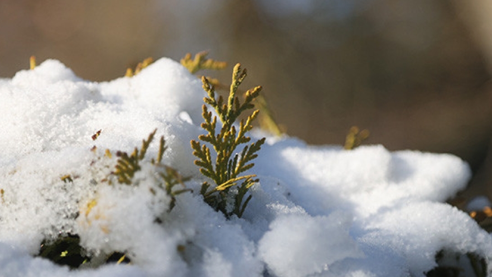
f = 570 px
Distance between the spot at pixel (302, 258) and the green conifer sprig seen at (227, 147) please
5.2 cm

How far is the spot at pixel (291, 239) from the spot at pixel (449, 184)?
Roughly 13.8 cm.

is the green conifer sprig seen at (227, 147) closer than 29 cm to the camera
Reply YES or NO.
YES

